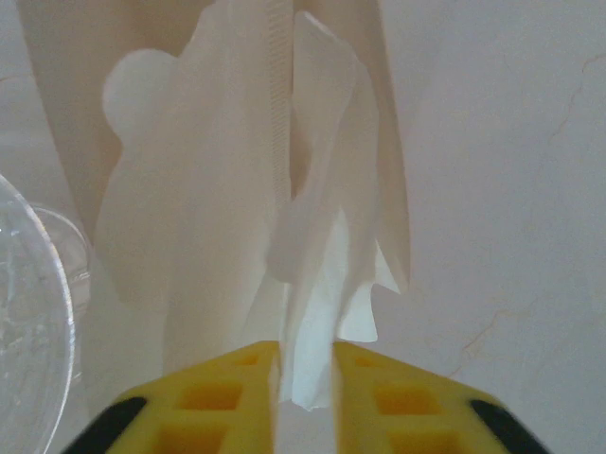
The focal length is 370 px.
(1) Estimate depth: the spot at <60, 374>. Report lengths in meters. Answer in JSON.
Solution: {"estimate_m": 0.150}
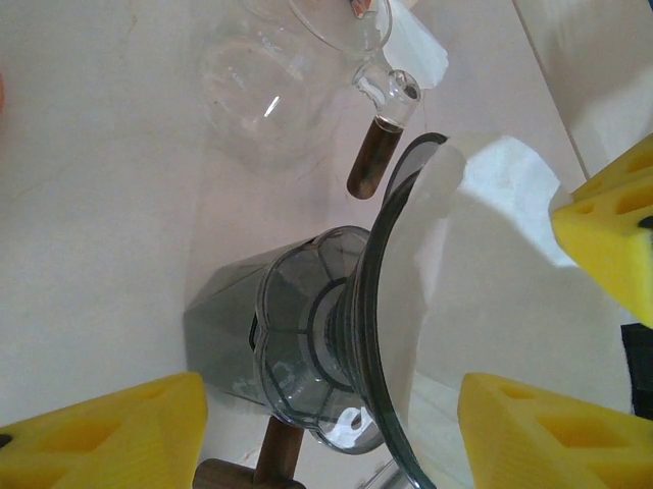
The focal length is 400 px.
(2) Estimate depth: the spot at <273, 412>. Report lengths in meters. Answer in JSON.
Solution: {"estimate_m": 0.159}
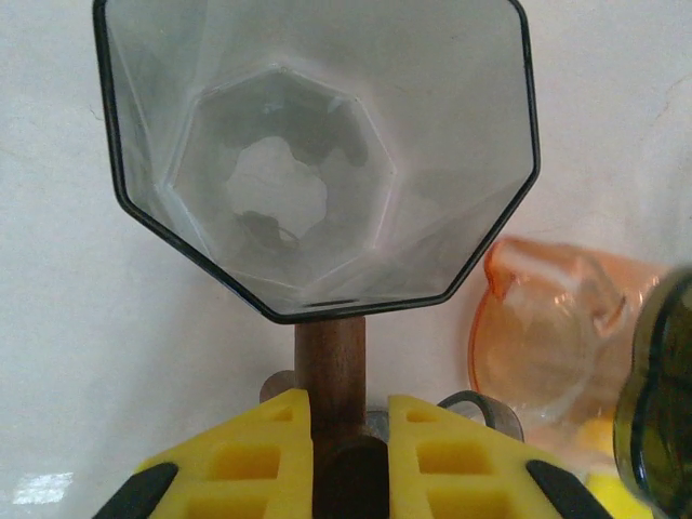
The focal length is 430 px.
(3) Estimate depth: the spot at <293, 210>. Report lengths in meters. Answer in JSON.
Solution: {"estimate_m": 0.174}
